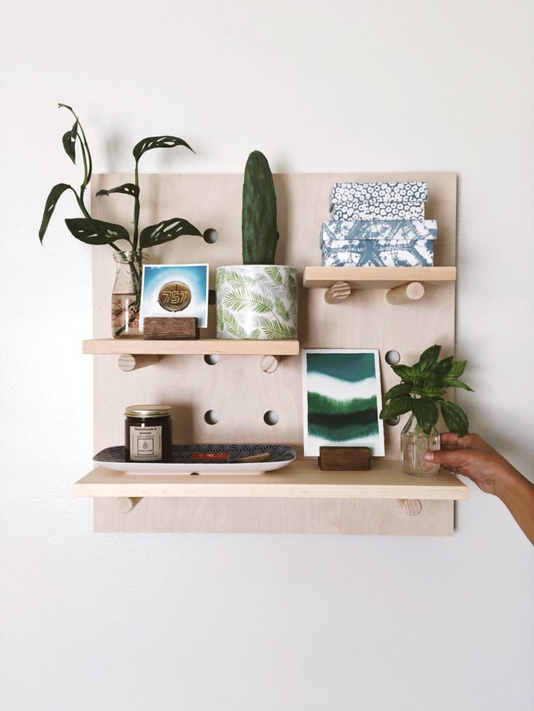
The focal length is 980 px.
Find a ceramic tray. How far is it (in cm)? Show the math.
Pixel: (199, 466)
Edges: (94, 461), (294, 457)
Size in the image = √((294 - 94)² + (461 - 457)²) = 200 px
Real size ≈ 31.0 cm
Distance = focal length · real size / size in the image = 980 · 31.0 / 200 = 151.9 cm
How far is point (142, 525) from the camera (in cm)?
164.3
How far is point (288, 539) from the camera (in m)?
1.66
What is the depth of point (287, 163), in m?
1.64
